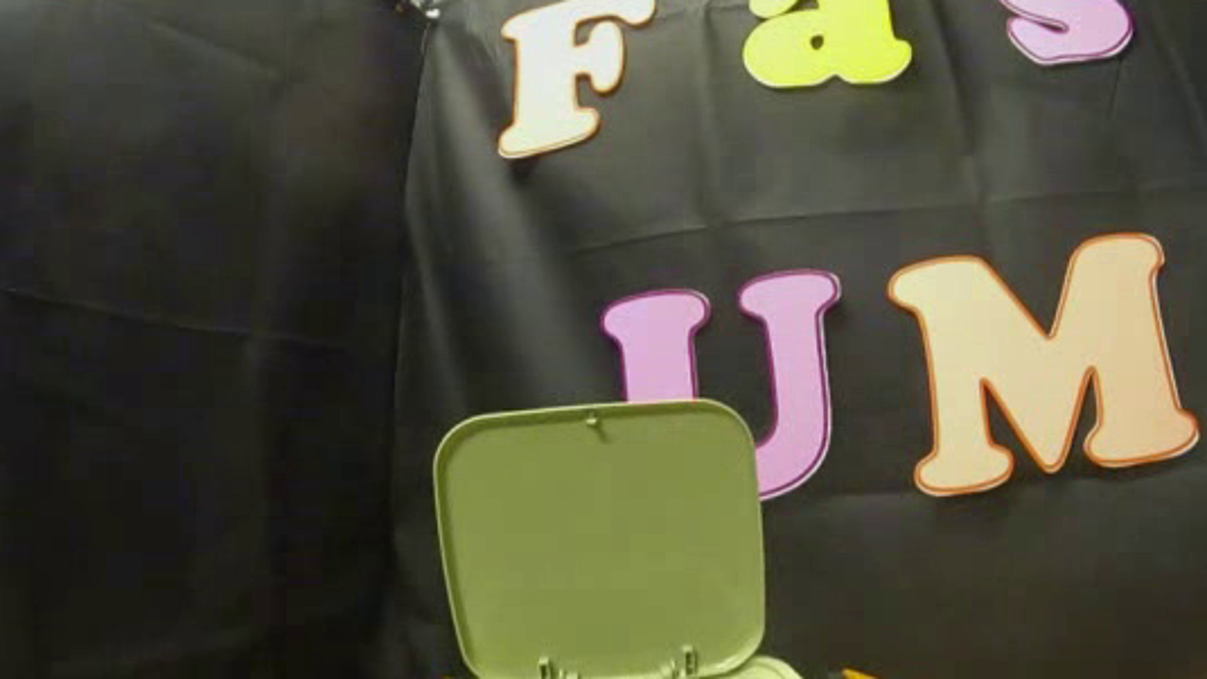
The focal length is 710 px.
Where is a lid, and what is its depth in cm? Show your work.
Pixel: (603, 553)
Opposite edges: (443, 558), (758, 534)
Size in pixels = √((758 − 443)² + (558 − 534)²) = 316 px
Physical size ≈ 19.3 cm
Depth = focal length × physical size ÷ size in pixels = 710 × 19.3 ÷ 316 = 43.4 cm
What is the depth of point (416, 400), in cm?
102.5
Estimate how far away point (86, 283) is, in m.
0.51
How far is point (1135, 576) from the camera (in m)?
0.68
